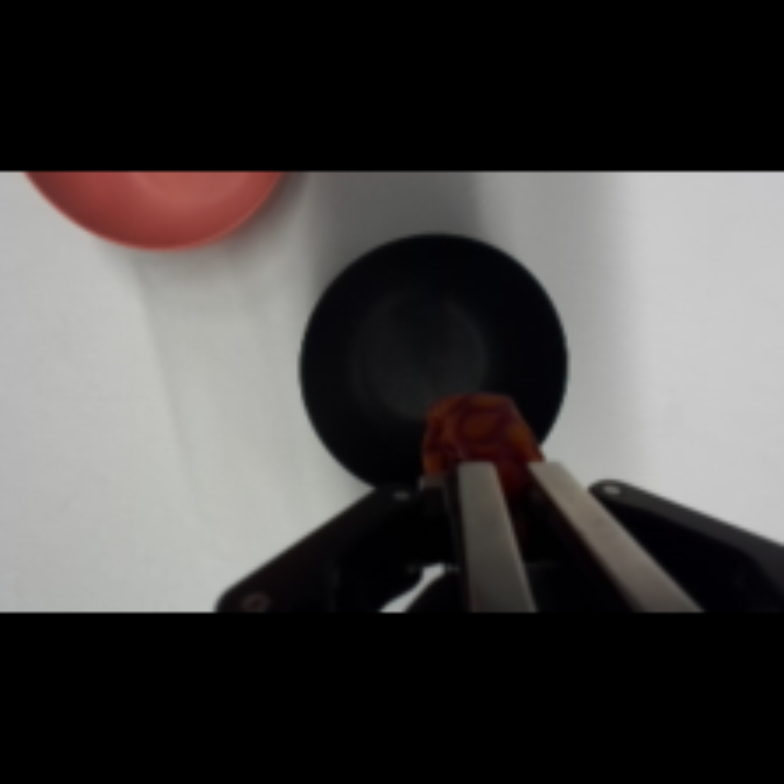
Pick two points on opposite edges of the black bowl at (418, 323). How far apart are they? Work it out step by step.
Physical size ~ 17.3 cm
Edges: (306, 393), (556, 312)
Size in pixels = sqrt((556 - 306)**2 + (393 - 312)**2) = 263 px
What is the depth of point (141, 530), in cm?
35.1
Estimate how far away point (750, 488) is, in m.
0.366
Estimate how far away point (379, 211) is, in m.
0.318
